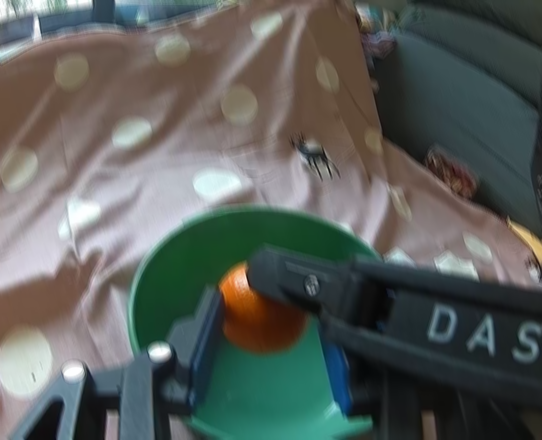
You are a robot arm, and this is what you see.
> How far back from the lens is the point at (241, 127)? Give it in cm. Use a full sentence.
From the viewpoint of this photo, the point at (241, 127) is 50.0 centimetres away.
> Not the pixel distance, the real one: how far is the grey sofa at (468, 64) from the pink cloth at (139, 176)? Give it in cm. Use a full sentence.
As the crow flies, the grey sofa at (468, 64) to the pink cloth at (139, 176) is 81.4 centimetres.
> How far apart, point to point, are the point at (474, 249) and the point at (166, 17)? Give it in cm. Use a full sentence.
A straight line from the point at (474, 249) to the point at (166, 17) would be 137.1 centimetres long.
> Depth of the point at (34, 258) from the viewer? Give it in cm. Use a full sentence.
From the lens, the point at (34, 258) is about 24.1 centimetres away.
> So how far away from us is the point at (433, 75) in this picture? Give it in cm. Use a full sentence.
Along the camera's viewing axis, the point at (433, 75) is 59.8 centimetres out.
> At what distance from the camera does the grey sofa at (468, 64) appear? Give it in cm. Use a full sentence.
In this image, the depth of the grey sofa at (468, 64) is roughly 58.2 centimetres.
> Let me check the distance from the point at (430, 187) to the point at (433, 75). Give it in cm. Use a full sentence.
The Euclidean distance from the point at (430, 187) to the point at (433, 75) measures 31.0 centimetres.
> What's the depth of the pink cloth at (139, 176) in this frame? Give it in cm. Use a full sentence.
The camera sees the pink cloth at (139, 176) at a depth of 39.0 centimetres.
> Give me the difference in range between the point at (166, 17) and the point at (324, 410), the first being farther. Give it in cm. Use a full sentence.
From the camera, the point at (166, 17) is more distant than the point at (324, 410) by 82.0 centimetres.
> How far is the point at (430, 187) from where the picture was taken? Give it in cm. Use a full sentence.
Looking through the camera, the point at (430, 187) is about 54.2 centimetres away.
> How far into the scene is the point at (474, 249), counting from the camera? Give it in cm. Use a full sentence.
In camera coordinates, the point at (474, 249) has a depth of 44.7 centimetres.
